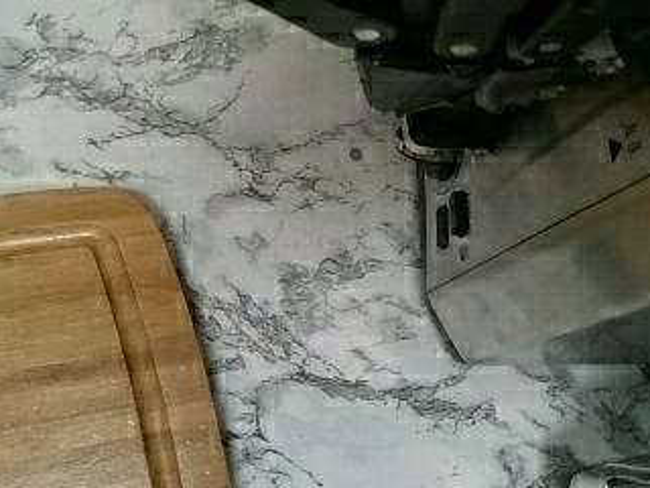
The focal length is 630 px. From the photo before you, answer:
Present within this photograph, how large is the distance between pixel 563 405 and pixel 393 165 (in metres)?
0.128

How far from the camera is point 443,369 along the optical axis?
265 mm

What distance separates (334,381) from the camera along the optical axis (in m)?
0.256

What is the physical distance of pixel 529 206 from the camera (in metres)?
0.174

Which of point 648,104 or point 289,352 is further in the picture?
point 289,352

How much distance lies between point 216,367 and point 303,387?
1.41 inches

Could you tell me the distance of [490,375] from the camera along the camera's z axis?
0.880 ft

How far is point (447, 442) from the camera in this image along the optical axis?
257 mm

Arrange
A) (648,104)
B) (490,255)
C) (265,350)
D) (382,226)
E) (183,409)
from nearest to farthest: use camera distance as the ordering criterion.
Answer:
1. (648,104)
2. (490,255)
3. (183,409)
4. (265,350)
5. (382,226)

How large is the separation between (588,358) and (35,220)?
0.236m

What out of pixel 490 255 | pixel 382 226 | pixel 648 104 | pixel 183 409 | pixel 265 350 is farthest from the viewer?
pixel 382 226

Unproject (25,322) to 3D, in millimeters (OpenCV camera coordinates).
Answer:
(-106, 28, 223)

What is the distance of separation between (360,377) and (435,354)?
3.4 cm

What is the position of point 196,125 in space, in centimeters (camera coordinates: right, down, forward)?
(-5.7, -5.2, 27.4)

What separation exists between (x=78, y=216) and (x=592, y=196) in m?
0.179

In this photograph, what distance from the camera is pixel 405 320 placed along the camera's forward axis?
0.879ft

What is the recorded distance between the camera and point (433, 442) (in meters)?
0.256

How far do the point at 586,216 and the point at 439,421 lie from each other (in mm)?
135

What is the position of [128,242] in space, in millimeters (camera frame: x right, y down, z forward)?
(-74, 0, 237)

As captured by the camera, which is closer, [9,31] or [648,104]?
[648,104]

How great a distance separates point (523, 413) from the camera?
0.267 metres

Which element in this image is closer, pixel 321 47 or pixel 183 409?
pixel 183 409

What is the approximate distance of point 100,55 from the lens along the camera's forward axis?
10.82 inches
